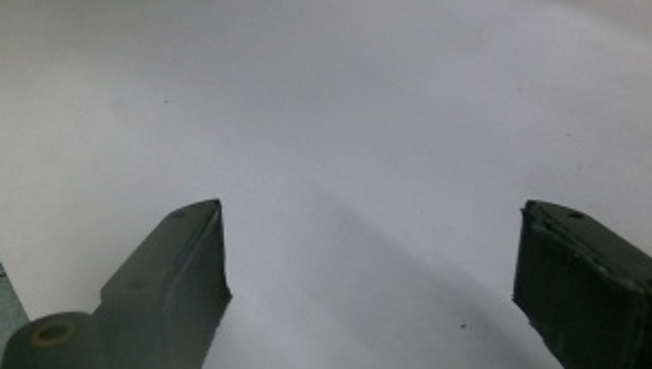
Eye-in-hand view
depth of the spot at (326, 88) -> 168 millimeters
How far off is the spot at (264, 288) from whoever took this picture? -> 137 millimeters
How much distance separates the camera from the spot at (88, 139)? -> 178 millimeters
